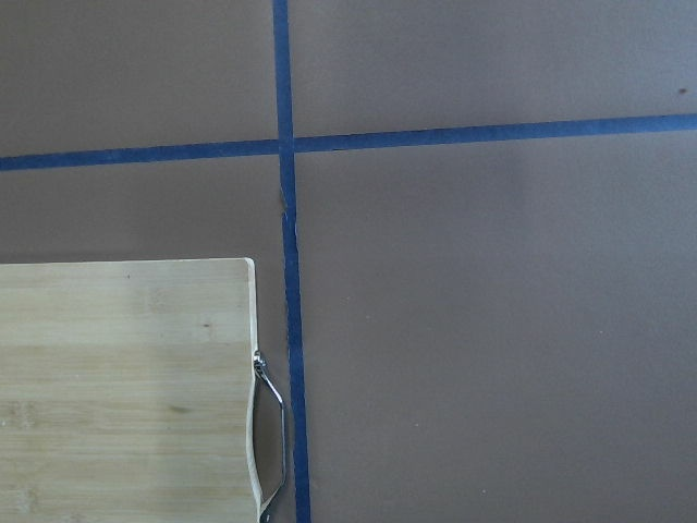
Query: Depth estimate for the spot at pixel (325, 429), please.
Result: 33.8 cm.
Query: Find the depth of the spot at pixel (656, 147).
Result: 32.5 cm.
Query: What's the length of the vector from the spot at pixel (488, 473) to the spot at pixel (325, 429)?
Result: 11.2 cm.
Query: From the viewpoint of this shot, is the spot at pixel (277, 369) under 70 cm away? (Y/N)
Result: Y.
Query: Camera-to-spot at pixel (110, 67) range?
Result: 34.4 cm.
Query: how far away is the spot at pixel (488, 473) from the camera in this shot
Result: 33.3 cm.
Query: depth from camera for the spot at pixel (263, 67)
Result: 33.8 cm.
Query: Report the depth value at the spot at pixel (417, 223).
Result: 33.4 cm.
